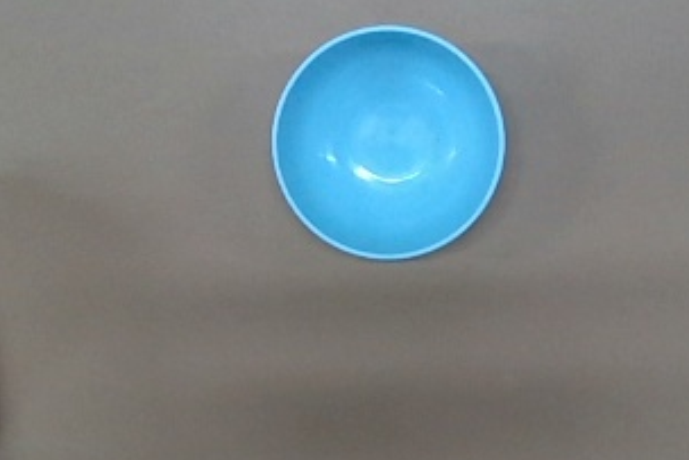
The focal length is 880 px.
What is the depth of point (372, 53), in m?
0.52
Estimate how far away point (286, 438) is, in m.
0.60
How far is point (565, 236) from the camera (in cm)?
56.0
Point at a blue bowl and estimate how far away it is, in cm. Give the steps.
Location: (386, 125)
Edge pixels: (388, 26), (388, 259)
Size in the image = 259 − 26 = 233 px
Physical size ≈ 13.6 cm
Distance from the camera = focal length × physical size / size in the image = 880 × 13.6 / 233 = 51.4 cm
